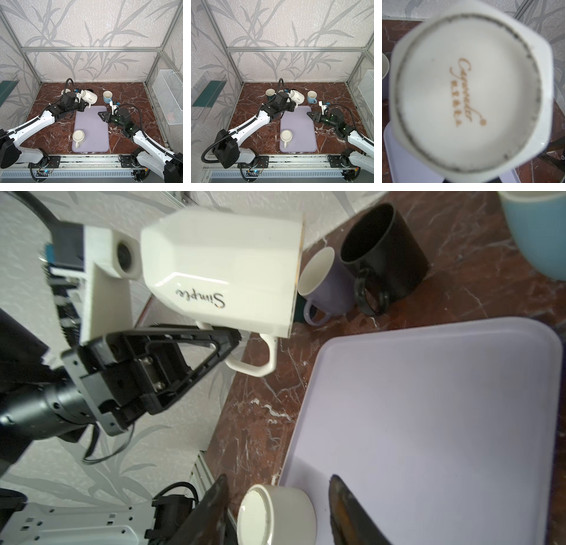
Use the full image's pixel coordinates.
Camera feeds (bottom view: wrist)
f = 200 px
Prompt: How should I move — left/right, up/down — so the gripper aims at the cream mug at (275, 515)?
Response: 0.2 cm to the left / 17.0 cm down.

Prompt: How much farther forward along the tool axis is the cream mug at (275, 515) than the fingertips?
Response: 8.0 cm.

